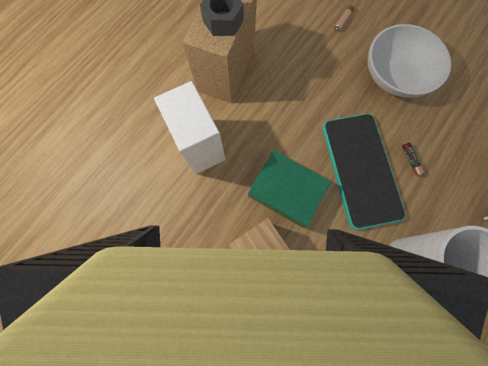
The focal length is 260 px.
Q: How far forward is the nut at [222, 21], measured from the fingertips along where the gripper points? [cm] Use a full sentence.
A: Looking down the gripper's axis, the fingertips are behind the nut at [222, 21] by 16.0 cm.
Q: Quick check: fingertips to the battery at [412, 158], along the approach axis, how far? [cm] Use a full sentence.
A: In the pointing direction, the distance still to close between the jaws and the battery at [412, 158] is 20.9 cm.
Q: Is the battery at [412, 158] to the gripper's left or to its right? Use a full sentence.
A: To reach the battery at [412, 158], the hand has to go right.
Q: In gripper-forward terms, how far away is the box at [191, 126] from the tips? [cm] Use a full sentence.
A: The along-axis distance from the fingertips to the box at [191, 126] works out to 13.7 cm.
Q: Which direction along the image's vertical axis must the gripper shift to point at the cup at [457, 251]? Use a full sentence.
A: Seen from the hand camera, aiming at the cup at [457, 251] calls for a shift down.
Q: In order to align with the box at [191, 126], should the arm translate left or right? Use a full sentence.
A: With respect to the fingers, the box at [191, 126] is located on the left.
